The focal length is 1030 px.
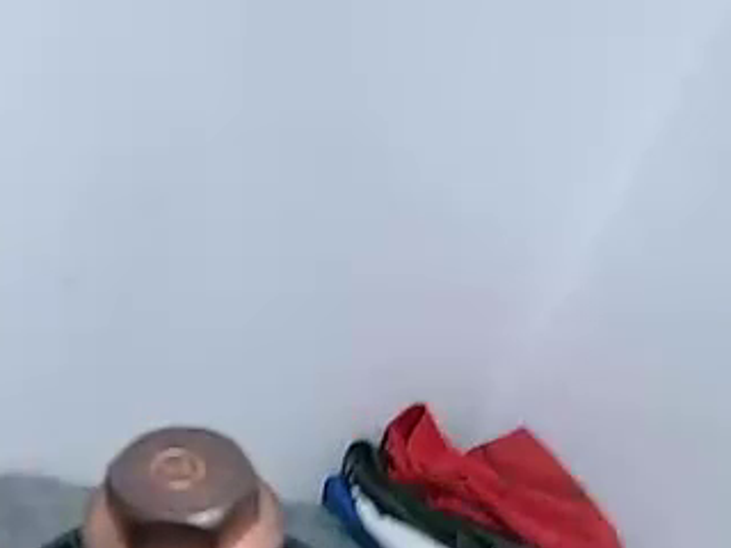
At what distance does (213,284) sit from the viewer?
649 mm

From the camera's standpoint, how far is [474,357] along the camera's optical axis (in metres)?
0.84

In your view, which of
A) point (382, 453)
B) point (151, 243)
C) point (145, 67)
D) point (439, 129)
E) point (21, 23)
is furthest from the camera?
point (382, 453)

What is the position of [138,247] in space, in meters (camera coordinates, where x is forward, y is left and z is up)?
(0.603, 0.134, 0.016)

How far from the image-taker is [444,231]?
0.76 meters

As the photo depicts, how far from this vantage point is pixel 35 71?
1.718ft

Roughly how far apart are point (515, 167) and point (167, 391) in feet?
0.99

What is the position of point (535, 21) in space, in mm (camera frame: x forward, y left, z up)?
(722, -111, 166)

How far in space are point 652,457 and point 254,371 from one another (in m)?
0.29

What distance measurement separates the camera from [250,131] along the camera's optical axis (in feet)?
2.03

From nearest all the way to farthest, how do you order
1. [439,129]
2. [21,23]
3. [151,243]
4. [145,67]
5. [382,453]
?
[21,23], [145,67], [151,243], [439,129], [382,453]

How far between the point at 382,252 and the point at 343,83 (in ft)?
0.43

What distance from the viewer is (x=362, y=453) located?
78.3cm

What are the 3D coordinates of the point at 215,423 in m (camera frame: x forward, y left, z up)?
(0.700, 0.103, -0.103)

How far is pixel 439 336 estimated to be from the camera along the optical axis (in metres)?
0.80

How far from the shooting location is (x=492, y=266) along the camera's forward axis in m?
0.80

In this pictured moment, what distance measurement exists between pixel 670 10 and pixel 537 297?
0.23 metres

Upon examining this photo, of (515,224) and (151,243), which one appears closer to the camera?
(151,243)

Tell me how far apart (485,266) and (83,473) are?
0.34 meters

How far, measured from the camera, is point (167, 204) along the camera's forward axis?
60.3cm

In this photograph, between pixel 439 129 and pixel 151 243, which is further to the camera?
pixel 439 129

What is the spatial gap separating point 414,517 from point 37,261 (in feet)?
1.07

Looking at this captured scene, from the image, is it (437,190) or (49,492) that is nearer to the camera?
(49,492)
